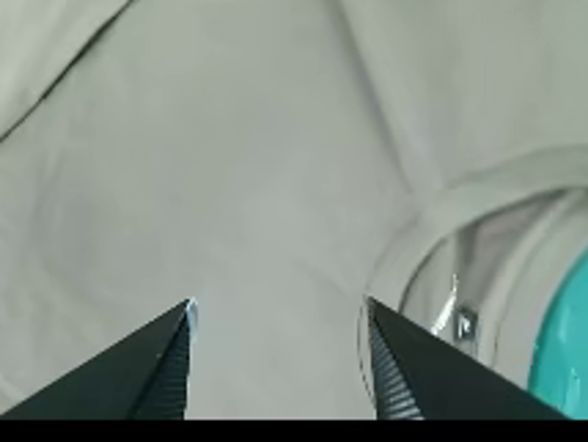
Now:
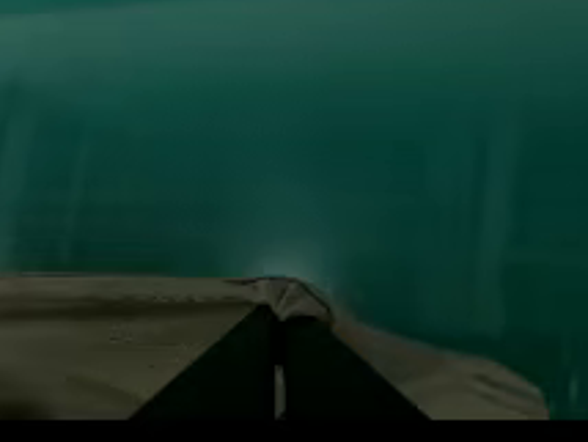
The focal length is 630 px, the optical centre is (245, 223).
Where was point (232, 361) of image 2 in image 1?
on the gripper
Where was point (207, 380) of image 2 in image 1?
on the gripper
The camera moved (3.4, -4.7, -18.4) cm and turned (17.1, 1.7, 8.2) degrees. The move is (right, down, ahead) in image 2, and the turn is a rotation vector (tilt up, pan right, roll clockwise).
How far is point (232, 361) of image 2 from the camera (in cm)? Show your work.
In image 1: it moves with the camera, so can't triangulate
Depth ≈ 12.6 cm
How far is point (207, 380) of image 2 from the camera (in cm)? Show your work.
In image 1: it moves with the camera, so can't triangulate
Depth ≈ 11.6 cm
